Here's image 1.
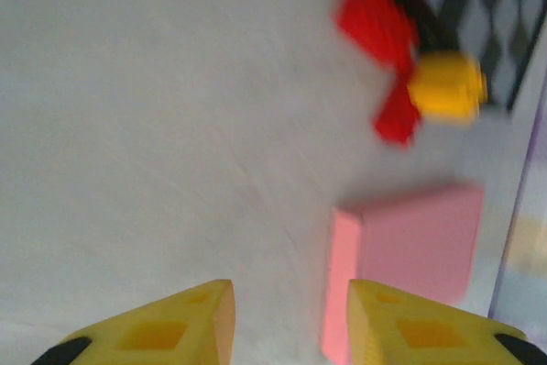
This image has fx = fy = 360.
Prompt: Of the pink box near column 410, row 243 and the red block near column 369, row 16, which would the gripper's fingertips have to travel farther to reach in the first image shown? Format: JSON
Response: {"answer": "pink box"}

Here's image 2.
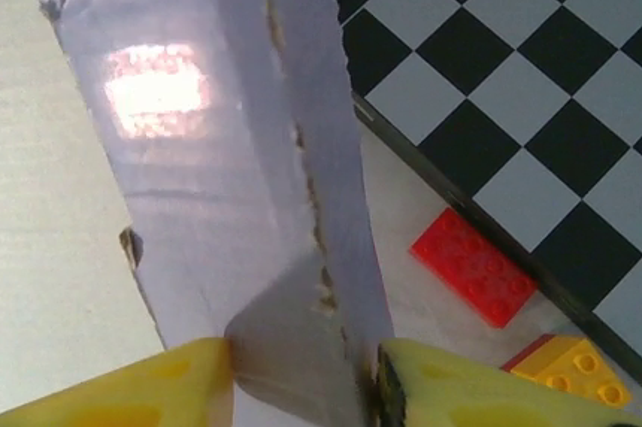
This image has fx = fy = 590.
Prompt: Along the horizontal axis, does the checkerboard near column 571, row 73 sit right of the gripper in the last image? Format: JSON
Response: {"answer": true}

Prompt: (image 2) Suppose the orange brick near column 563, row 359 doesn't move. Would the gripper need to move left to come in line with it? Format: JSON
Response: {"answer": false}

